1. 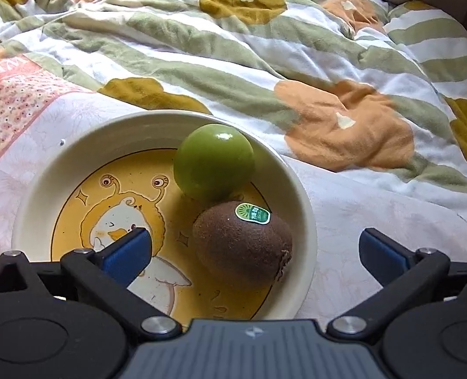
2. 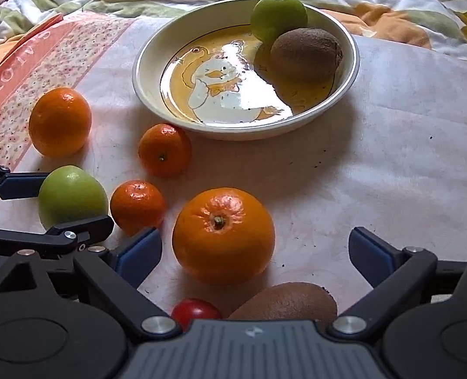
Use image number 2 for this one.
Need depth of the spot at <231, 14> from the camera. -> 32.0 centimetres
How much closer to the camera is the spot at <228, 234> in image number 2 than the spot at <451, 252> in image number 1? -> 5.7 centimetres
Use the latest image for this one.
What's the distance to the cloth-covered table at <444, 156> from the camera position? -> 22.0 centimetres
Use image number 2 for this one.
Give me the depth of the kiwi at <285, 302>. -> 15.8 centimetres
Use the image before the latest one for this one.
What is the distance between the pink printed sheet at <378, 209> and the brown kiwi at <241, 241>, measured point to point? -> 13.5 centimetres
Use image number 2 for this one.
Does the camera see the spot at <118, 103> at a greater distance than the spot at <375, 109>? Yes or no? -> yes
